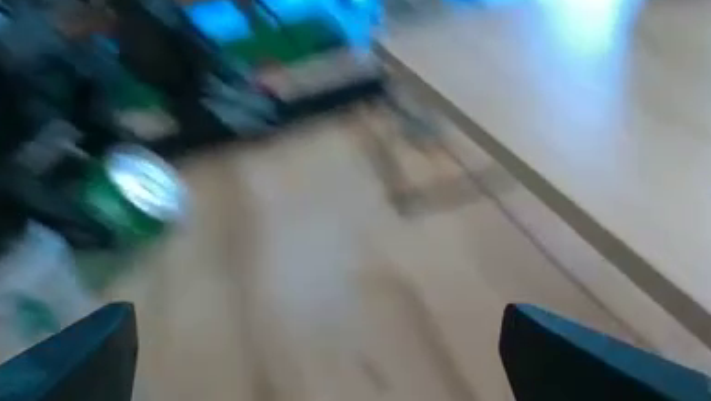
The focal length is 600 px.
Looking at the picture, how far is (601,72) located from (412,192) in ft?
0.77

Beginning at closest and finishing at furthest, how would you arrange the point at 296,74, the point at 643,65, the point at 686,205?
the point at 686,205
the point at 643,65
the point at 296,74

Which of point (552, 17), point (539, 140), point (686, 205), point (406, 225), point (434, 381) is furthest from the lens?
point (406, 225)

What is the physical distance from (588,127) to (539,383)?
0.649 ft

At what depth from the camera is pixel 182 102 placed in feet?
2.07

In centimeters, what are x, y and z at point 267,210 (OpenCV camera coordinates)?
(-8.3, 1.0, 54.9)

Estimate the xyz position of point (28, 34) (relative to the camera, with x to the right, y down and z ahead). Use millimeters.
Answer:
(-194, -99, 337)

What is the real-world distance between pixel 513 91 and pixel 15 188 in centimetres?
27.4

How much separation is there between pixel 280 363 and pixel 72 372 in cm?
32.0

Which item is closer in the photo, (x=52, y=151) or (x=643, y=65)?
(x=643, y=65)

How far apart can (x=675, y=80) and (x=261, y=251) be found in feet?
1.03

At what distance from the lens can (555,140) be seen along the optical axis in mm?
269

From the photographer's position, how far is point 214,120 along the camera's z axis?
25.68 inches

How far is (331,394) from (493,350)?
101mm

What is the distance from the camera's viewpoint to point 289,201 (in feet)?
1.82

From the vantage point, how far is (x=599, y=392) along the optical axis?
0.08 m

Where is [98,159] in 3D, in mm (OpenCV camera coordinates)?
(-175, -28, 389)

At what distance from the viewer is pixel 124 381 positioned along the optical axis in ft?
0.30

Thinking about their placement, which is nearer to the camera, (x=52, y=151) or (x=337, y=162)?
(x=52, y=151)

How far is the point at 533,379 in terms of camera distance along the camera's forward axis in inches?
3.90

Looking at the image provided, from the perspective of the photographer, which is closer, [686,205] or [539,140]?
[686,205]

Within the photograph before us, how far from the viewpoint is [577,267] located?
0.42 metres

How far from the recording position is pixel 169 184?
16.05 inches
